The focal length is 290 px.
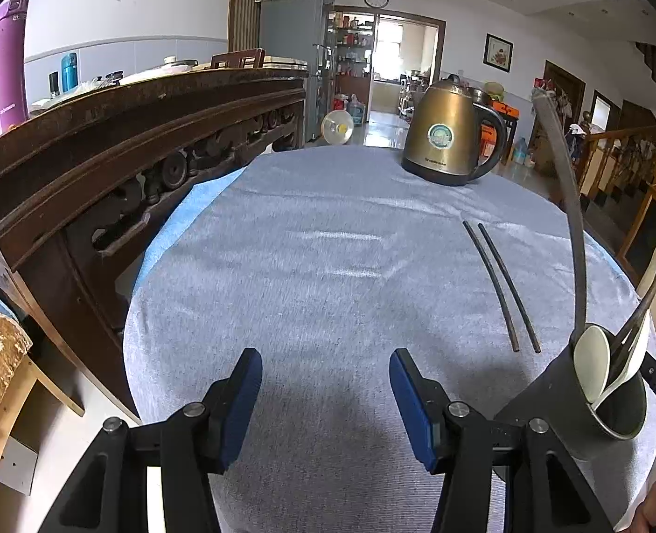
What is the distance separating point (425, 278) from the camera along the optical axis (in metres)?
0.295

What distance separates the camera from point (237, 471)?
0.451ft

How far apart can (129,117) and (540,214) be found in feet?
2.441

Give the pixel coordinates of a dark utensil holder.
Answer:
(557, 395)

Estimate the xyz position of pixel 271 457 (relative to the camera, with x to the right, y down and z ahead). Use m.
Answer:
(-0.035, 0.119, 0.148)

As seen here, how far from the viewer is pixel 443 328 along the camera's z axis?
0.798 feet

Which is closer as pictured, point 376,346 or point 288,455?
point 288,455

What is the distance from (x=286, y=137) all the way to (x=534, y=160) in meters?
4.733

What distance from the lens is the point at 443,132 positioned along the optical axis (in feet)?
1.561

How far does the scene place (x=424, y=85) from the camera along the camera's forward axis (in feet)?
12.686

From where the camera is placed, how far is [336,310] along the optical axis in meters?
0.252

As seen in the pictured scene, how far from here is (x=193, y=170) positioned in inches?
16.49

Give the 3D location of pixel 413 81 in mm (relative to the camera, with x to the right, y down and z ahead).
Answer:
(1434, -3111, 3928)

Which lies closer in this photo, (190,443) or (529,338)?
(190,443)

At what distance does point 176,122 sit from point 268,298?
28.9cm

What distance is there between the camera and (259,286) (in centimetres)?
26.6

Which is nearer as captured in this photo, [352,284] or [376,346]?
[376,346]

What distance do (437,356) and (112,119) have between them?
398 mm
